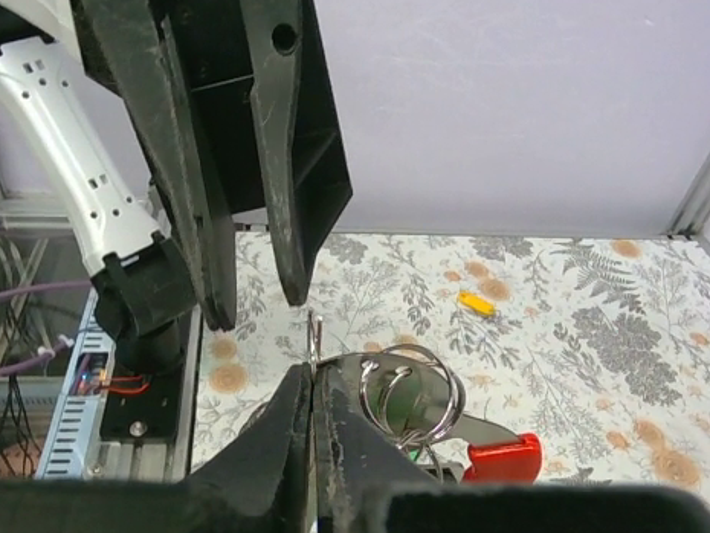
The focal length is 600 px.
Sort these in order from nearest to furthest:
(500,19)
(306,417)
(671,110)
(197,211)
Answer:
1. (306,417)
2. (197,211)
3. (500,19)
4. (671,110)

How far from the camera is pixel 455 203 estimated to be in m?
0.905

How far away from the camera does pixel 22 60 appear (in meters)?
0.467

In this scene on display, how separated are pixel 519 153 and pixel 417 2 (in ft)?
0.857

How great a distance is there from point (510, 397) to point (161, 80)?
53.8 cm

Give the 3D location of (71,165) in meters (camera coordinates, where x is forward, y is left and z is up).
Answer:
(0.481, 0.233, 0.083)

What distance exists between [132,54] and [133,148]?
0.649 metres

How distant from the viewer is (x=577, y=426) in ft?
2.014

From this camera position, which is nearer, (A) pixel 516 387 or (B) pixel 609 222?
(A) pixel 516 387

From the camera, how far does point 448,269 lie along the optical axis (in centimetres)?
78.6

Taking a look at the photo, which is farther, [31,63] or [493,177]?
[493,177]

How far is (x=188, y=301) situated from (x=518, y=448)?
0.416m

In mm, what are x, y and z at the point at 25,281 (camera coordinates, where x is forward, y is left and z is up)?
(711, 407, -18)

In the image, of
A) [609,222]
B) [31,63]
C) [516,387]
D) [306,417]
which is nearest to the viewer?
[306,417]

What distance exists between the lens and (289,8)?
18.3 centimetres

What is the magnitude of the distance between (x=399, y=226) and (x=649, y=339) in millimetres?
374

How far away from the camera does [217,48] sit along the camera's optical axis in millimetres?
204

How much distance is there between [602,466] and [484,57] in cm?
49.6

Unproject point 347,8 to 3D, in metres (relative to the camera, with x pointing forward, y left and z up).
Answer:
(0.709, 0.010, 0.298)

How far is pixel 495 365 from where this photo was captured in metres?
0.664

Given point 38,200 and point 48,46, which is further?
point 38,200

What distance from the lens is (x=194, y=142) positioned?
0.181 metres

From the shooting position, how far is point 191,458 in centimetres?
52.9
